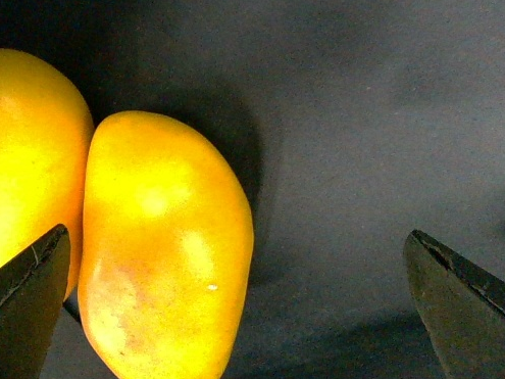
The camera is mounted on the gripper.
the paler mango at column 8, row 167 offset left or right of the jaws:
6.8 cm left.
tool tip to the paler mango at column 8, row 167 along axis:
2.9 cm.
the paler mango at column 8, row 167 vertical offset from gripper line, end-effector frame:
0.3 cm up.
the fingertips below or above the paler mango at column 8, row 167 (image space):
Below.
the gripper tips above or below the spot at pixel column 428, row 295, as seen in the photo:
Above.
